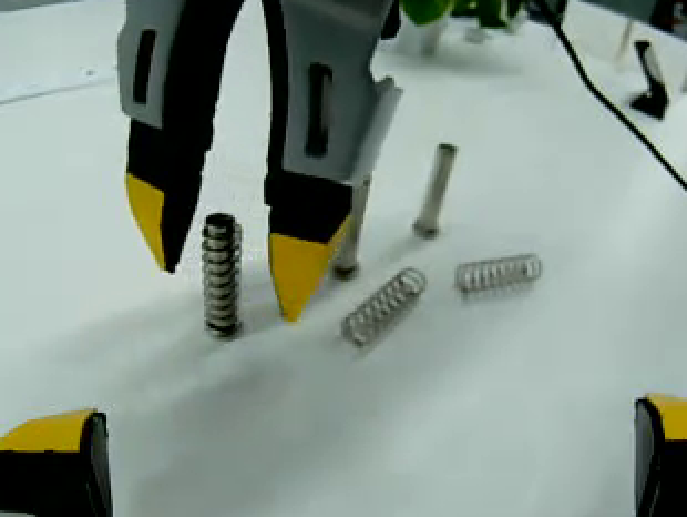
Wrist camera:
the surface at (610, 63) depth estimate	1136 mm
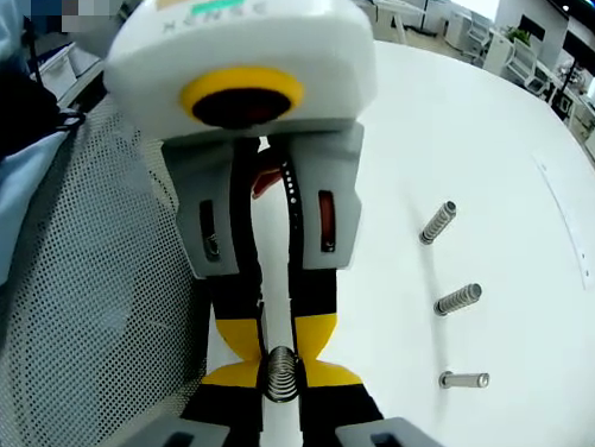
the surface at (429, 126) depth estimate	344 mm
